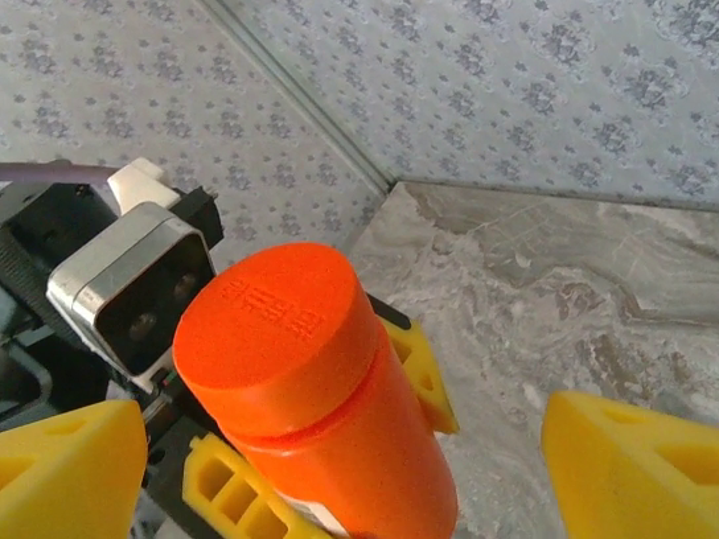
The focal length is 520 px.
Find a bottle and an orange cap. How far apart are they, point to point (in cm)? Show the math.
Bottle: at (333, 461), depth ≈ 11.2 cm
Orange cap: at (275, 342), depth ≈ 10.4 cm
Offset across the image ≈ 3.0 cm
Depth offset = 11.2 - 10.4 = 0.8 cm
Distance = √(offset across the image² + depth offset²) = √(3.0² + 0.8²) = 3.1 cm
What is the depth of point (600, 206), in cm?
62.9
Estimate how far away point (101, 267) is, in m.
0.15
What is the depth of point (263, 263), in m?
0.13
